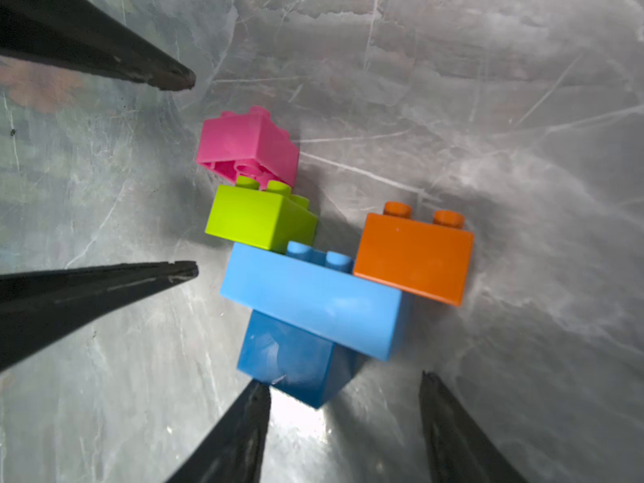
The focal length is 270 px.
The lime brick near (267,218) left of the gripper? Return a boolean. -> true
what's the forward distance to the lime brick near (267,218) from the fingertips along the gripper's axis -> 2.0cm
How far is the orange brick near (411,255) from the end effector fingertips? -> 5.4cm
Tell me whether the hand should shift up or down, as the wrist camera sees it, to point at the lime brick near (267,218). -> up
